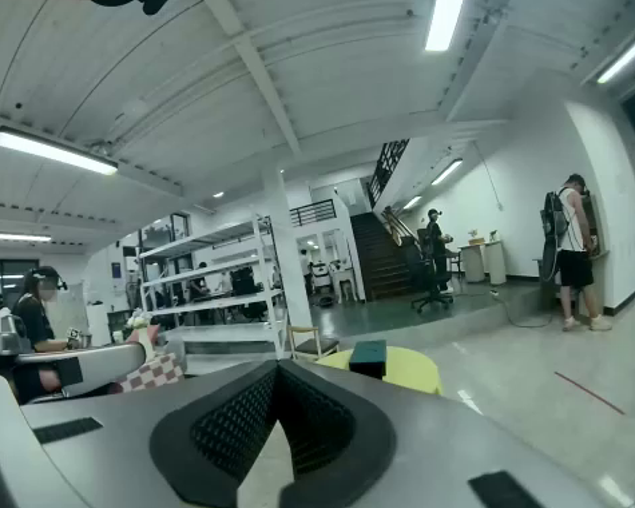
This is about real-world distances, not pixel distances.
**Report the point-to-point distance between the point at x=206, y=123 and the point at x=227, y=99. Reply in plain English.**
approx 1.2ft

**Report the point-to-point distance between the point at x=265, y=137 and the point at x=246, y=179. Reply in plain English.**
approx 2.0ft

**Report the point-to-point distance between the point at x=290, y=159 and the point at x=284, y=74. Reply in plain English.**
approx 3.5ft

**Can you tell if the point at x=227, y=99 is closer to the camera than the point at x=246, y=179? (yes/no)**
yes

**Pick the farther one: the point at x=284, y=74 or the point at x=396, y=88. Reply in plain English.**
The point at x=396, y=88.

